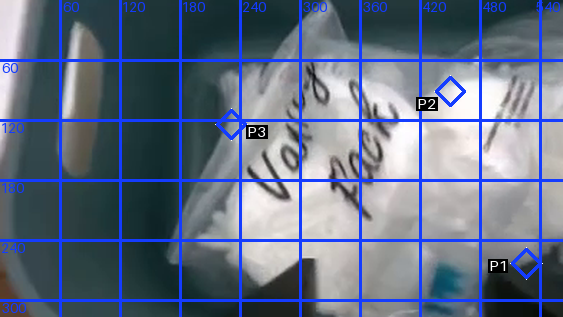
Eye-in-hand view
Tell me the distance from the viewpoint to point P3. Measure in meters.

0.155 meters.

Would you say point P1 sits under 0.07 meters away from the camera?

No.

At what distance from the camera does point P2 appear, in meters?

0.127 meters.

